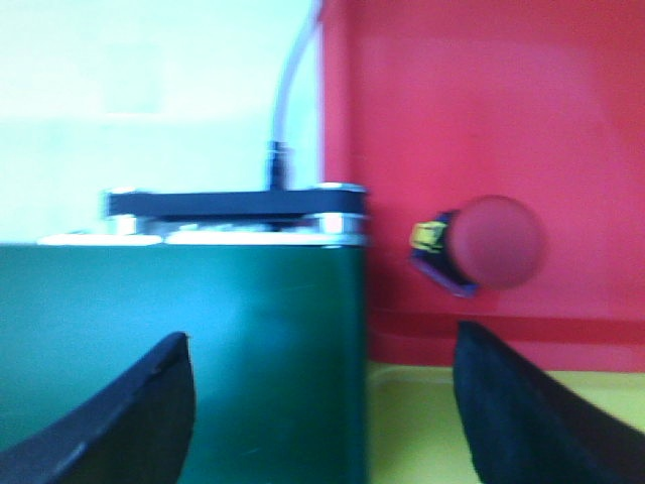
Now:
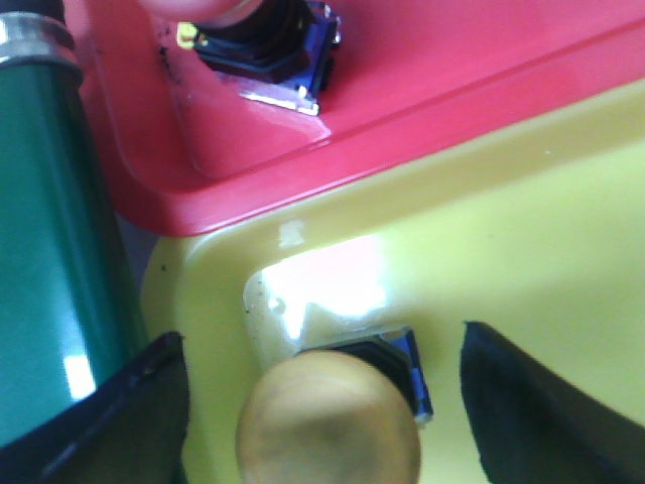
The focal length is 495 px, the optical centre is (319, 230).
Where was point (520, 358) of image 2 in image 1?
on the gripper
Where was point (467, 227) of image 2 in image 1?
hidden
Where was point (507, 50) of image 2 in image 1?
[575, 305]
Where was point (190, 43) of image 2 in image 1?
[422, 247]
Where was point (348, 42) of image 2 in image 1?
hidden
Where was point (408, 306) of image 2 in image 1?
hidden
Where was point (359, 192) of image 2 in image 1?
hidden
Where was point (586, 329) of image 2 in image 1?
out of view
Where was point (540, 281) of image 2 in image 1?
hidden
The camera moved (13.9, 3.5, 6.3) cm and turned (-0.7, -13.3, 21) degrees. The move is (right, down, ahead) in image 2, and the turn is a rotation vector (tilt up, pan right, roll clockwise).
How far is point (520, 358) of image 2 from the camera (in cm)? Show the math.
Same point in image 1: it moves with the camera, so can't triangulate
Depth by eye ≈ 9.4 cm
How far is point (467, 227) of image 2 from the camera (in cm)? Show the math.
Same point in image 1: hidden, so can't triangulate
Depth by eye ≈ 17.1 cm
